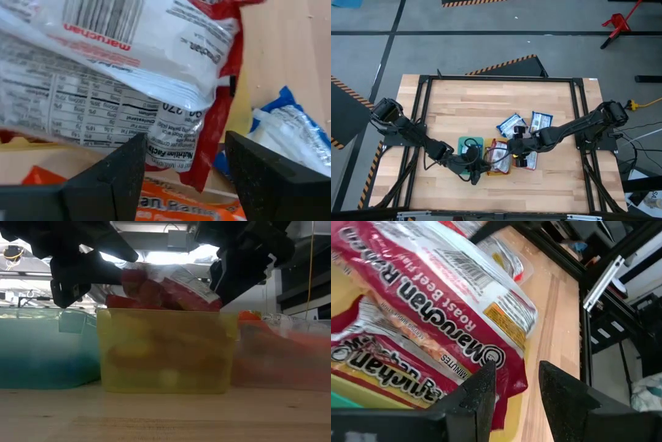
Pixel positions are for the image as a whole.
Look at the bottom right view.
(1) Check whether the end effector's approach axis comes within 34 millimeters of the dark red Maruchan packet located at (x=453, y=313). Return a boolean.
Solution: false
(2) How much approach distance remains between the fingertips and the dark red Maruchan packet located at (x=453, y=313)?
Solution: 2.0 centimeters ahead.
